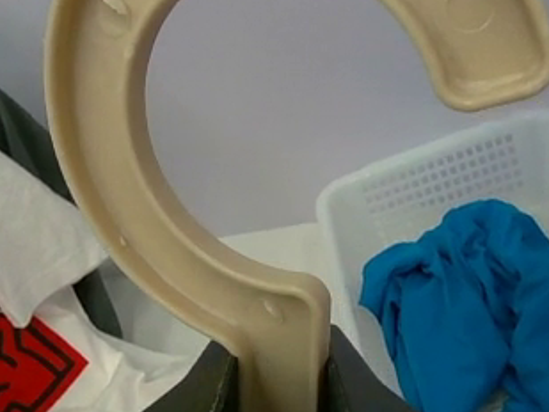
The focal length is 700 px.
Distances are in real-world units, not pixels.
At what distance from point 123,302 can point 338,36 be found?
1.425 feet

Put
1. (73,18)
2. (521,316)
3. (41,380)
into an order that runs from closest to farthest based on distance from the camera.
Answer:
1. (73,18)
2. (521,316)
3. (41,380)

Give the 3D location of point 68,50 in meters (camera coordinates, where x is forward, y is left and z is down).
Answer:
(0.109, 0.032, -0.024)

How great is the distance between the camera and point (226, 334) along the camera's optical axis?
11.8 centimetres

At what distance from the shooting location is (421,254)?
1.983 ft

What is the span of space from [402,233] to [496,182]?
0.113 metres

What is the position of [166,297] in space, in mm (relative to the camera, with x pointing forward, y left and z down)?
(118, 18, 16)

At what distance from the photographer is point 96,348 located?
2.403ft

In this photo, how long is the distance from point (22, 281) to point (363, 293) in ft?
1.093

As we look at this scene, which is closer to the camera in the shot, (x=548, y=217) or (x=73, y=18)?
(x=73, y=18)

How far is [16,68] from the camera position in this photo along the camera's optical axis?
2.512ft

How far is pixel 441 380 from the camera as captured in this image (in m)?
0.566

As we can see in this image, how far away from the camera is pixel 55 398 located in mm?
713

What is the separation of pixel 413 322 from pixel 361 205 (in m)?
0.188

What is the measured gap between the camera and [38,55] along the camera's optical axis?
74.9cm

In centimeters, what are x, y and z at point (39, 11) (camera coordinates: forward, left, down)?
(71.2, 23.4, -19.4)

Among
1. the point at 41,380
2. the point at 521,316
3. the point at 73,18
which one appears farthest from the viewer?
the point at 41,380

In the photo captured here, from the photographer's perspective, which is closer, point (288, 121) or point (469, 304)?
point (469, 304)

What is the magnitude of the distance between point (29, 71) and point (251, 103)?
9.60 inches

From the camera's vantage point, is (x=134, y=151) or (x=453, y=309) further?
(x=453, y=309)

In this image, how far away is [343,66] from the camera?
0.706 metres

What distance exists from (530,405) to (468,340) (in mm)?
71

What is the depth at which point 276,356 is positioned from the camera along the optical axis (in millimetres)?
118
